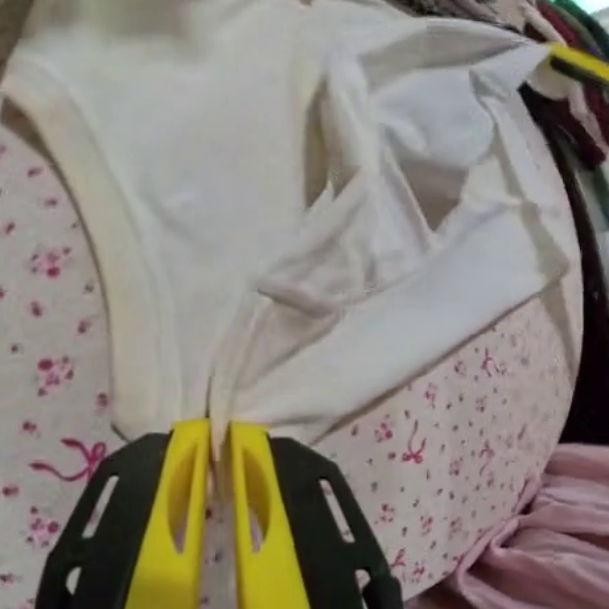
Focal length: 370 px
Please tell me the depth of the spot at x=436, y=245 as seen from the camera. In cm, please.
33.8 centimeters.
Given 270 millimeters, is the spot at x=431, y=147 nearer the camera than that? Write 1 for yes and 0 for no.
0
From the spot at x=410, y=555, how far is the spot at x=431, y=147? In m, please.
0.386 meters.
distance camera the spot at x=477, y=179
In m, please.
0.441 meters.
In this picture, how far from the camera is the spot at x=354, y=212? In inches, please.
11.0 inches.
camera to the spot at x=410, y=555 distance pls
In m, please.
0.252 meters.
